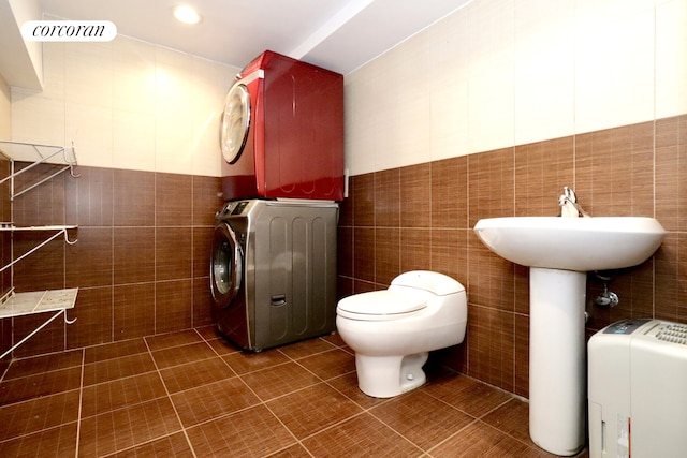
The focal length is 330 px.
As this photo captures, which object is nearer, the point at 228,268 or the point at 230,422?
the point at 230,422

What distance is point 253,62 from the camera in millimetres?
2195

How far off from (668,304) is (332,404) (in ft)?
4.58

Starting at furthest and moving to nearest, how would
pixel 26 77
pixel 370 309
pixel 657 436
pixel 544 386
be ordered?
1. pixel 26 77
2. pixel 370 309
3. pixel 544 386
4. pixel 657 436

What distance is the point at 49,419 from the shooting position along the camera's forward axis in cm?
143

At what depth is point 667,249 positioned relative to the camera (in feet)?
3.90

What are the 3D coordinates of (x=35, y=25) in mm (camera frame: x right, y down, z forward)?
(-1546, -1026, 1649)

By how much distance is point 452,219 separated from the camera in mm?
1871

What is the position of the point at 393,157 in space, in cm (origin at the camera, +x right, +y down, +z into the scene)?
(34, -49, 224)

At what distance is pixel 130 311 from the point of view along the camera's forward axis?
2363 mm

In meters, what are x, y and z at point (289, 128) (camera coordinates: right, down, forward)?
(-0.37, -0.69, 2.23)

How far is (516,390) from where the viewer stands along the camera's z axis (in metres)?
1.61

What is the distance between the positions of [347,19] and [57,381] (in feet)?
8.56

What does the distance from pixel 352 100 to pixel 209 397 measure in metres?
2.22

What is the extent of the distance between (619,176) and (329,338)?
1.93m

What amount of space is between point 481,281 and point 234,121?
6.32ft

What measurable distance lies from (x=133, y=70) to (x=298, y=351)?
230cm

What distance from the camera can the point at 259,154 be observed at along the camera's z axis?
6.85 ft

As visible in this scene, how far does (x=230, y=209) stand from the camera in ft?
7.52

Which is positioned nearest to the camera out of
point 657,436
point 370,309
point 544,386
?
point 657,436

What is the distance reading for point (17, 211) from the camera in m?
1.99

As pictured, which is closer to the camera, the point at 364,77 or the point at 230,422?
the point at 230,422

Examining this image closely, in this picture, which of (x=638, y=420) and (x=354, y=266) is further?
(x=354, y=266)
